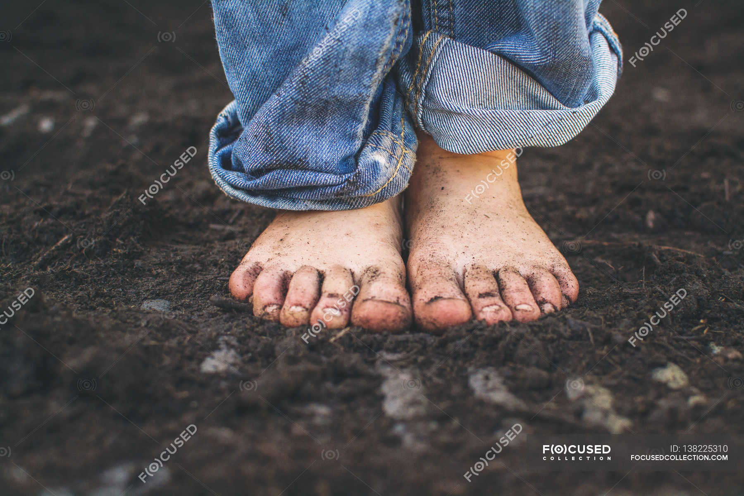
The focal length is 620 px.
Next, the distance between the point at [10, 411] and the rolled denim cuff located at [501, 96]. 0.220 m
Next, the distance between the point at [568, 91] and the point at [523, 41]. 0.032 m
Estimate the distance from the camera to the rolled denim cuff located at [501, 96]. 0.271 m
what depth is the point at [41, 355] at 0.207 m
Give me the depth of the point at [523, 41]. 0.260 m
Need depth of the point at [10, 411] from the camera. 0.195 m
For this image, determine the depth of the point at [568, 91]. 0.273 m
